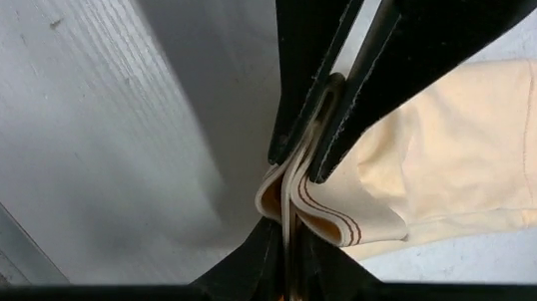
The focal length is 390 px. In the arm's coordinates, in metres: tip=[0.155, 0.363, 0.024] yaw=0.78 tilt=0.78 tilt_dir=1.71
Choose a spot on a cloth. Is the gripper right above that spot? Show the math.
Cloth: at (451, 164)
Going straight down, the gripper lands at: (259, 199)
Gap right in the image ≈ 0.114 m
Gap up in the image ≈ 0.001 m
Image right, in the arm's axes = (cos(yaw), sin(yaw)) = (cos(0.78), sin(0.78)) = (0.711, 0.703)
Image up, in the arm's axes = (-sin(yaw), cos(yaw)) = (-0.703, 0.711)
Move = gap right × image right + gap up × image up = 0.114 × (0.711, 0.703) + 0.001 × (-0.703, 0.711) = (0.080, 0.081) m
New position = tip + move = (0.155, 0.363) + (0.080, 0.081) = (0.235, 0.444) m
Length of the move = √(0.080² + 0.081²) = 0.114 m
Lined up (within 0.02 m)? 0.114 ≥ 0.02, so no
